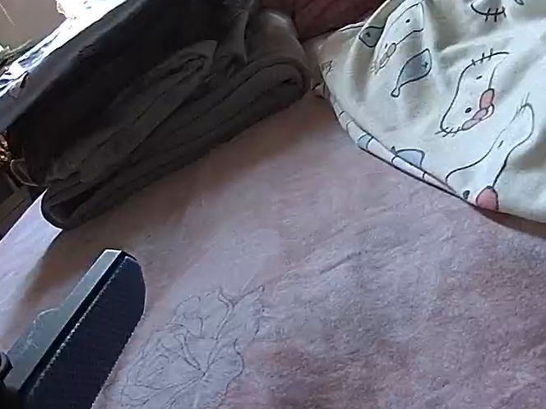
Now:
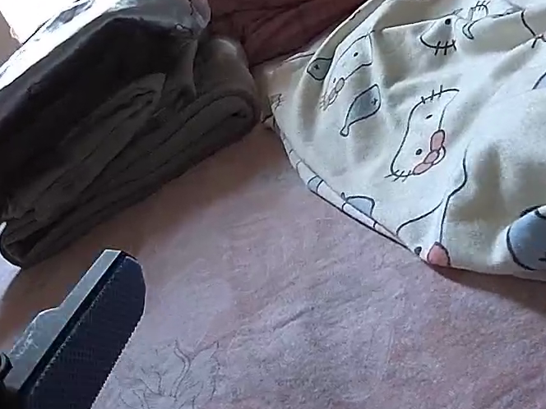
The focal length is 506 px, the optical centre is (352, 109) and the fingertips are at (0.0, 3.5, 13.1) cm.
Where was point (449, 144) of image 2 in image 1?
[498, 102]
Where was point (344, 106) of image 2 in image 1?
[395, 69]
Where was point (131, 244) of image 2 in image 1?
[177, 202]
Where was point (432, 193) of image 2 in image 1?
[481, 145]
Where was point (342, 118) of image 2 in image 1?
[393, 80]
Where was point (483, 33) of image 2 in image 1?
out of view
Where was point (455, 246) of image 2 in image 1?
[505, 191]
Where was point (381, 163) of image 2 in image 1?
[431, 120]
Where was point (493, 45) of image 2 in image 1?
[542, 10]
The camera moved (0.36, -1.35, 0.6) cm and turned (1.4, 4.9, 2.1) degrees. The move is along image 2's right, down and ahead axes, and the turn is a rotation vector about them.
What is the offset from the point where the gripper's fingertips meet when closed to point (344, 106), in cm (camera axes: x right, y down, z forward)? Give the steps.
In image 1: (395, 69)
Lens distortion: small
Without the rotation = (395, 69) rotated by (-1.4, -4.9, -2.1) degrees = (350, 81)
Parallax in y = 81 − 106 = -25 px
Pixels from centre = 81 − 109 = -28 px
Depth = (focal length × move down − pixels from centre × move ahead) / parallax = (506 × (-1.35) − (-28) × 0.6) / (-25) = (-683.1 − (-16.8)) / (-25) = -666.3 / (-25) = 26.7 cm
Right of the camera = (x − centre x) × depth / focal length = (344 − 352) × 26.7 / 506 = -0.4 cm
Down from the camera = (y − centre y) × depth / focal length = (106 − 109) × 26.7 / 506 = -0.2 cm
From the fingertips = (right, down, depth) − fingertips = (-0.4, -0.2, 26.7) − (0.0, 3.5, 13.1) = (-0.4, -3.7, 13.6) cm
Between the fingers? no
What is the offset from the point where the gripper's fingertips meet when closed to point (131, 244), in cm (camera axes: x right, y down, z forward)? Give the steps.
In image 1: (177, 202)
Lens distortion: too large to triangulate
Estimated depth ≈ 30.6 cm
Right of the camera ≈ -14.7 cm
Down from the camera ≈ 9.0 cm
From the fingertips = (right, down, depth) − fingertips = (-14.7, 9.0, 30.6) − (0.0, 3.5, 13.1) = (-14.7, 5.5, 17.5) cm
Between the fingers? no
